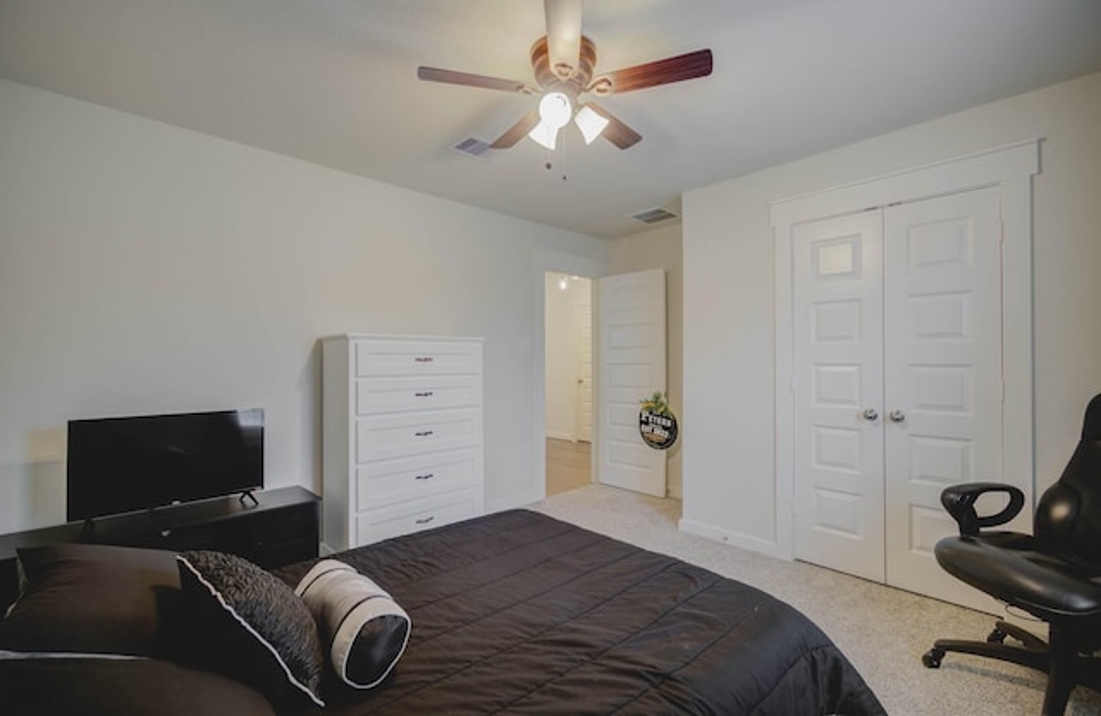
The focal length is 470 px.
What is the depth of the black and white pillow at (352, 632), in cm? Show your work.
Opposite edges: (302, 577), (394, 668)
Actual size ≈ 29.5 cm
Size in pixels = √((394 - 302)² + (668 - 577)²) = 129 px
Distance = focal length · actual size / size in pixels = 470 · 29.5 / 129 = 107.5 cm
